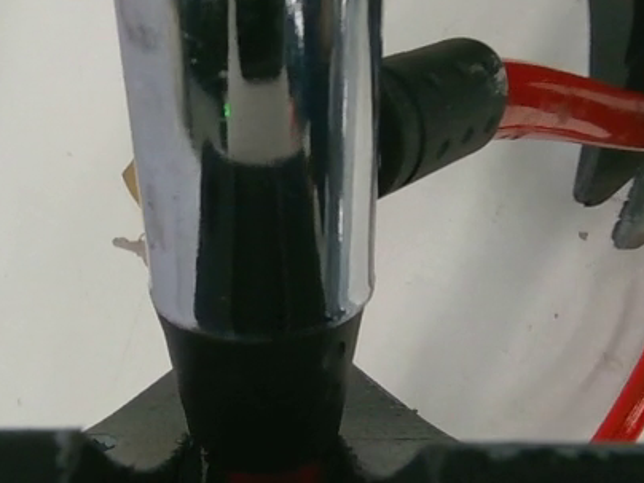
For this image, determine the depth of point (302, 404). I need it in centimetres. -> 7.1
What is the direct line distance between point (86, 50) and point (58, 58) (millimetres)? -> 29
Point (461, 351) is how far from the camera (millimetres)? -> 289
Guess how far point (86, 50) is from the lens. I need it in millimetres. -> 412
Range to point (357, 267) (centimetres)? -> 6.9
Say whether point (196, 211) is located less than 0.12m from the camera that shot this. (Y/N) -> Y.
